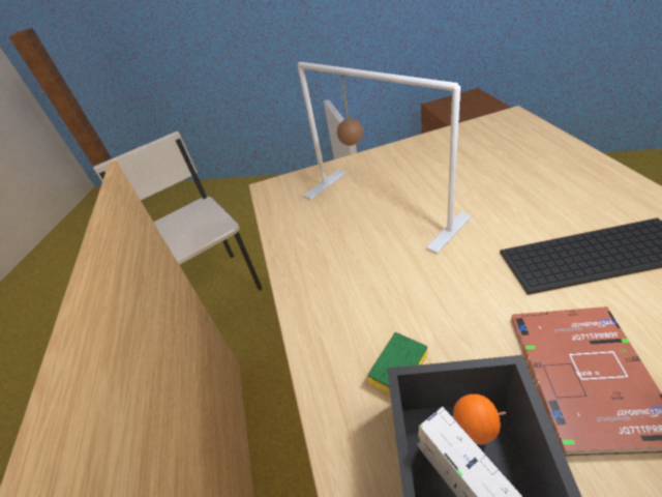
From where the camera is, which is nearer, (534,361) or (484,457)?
(484,457)

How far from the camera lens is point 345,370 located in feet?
2.45

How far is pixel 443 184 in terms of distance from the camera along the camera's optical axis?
44.28 inches

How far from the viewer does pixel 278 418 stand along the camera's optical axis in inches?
65.78

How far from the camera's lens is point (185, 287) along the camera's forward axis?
1437 mm

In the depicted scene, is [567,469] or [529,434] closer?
[567,469]

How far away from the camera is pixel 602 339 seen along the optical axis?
0.69 m

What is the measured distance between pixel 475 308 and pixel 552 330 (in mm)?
142

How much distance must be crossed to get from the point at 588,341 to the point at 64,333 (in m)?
0.91

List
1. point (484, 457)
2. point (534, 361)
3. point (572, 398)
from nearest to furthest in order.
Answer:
point (484, 457)
point (572, 398)
point (534, 361)

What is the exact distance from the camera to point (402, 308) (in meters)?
0.83

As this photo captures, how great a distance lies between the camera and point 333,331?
81.5cm

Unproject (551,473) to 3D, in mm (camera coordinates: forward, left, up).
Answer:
(491, -275, -281)

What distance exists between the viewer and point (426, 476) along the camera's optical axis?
590 mm

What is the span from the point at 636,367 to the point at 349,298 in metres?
0.52

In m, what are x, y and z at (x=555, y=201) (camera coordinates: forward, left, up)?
(0.994, -0.569, 0.119)

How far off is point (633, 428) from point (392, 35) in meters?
2.35

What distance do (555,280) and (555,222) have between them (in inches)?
8.23

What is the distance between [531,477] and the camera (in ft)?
1.86

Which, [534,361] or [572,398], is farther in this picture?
[534,361]

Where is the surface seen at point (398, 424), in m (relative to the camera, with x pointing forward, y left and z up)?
(0.539, -0.093, -0.240)

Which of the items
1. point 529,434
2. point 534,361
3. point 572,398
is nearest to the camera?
point 529,434

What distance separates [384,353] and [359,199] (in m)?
0.54
